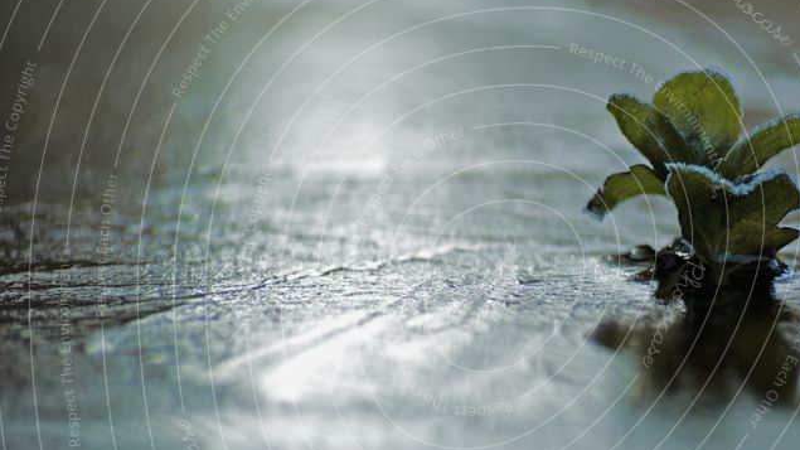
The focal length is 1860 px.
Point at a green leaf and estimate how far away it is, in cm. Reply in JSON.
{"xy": [733, 212], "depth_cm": 24.5}
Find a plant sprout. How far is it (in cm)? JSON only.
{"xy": [711, 169], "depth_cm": 24.7}
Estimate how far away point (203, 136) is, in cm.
31.5
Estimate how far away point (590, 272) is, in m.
0.261
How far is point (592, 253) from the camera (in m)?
0.269
